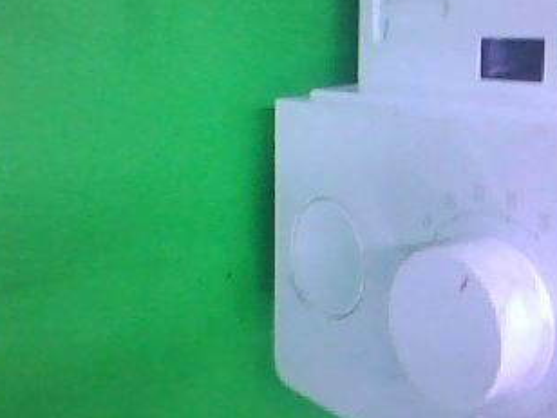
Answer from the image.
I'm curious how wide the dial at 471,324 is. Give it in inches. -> Close to 1.5 inches.
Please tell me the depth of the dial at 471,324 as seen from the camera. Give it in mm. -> Close to 196 millimetres.
